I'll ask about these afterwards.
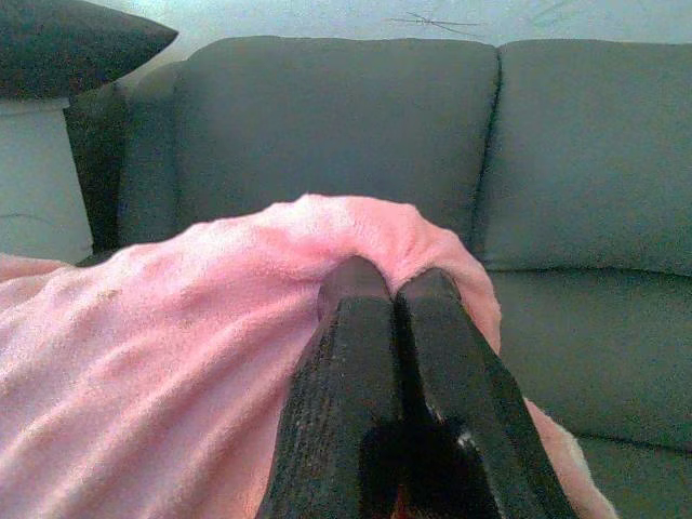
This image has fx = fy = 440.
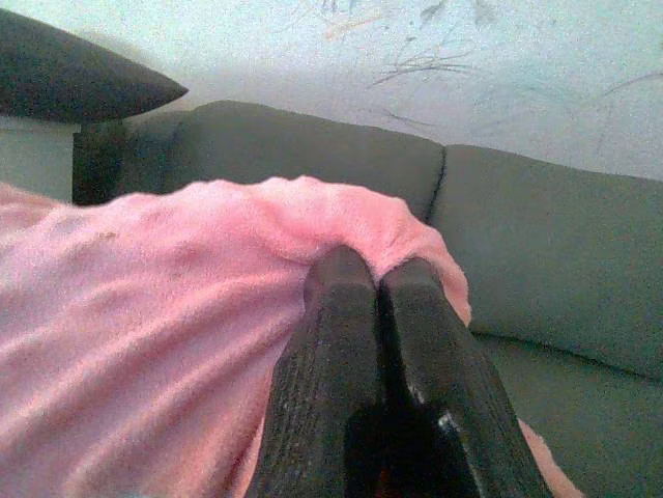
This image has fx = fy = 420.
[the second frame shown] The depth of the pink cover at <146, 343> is 0.09 m.
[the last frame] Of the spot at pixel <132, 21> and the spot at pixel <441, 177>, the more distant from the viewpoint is the spot at pixel <132, 21>.
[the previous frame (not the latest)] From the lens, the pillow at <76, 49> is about 0.62 m away.
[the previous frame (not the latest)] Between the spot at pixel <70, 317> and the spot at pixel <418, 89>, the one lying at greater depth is the spot at pixel <418, 89>.
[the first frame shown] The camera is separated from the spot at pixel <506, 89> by 0.67 m.
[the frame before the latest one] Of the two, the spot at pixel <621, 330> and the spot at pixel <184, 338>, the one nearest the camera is the spot at pixel <184, 338>.
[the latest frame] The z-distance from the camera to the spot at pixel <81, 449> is 0.08 m.
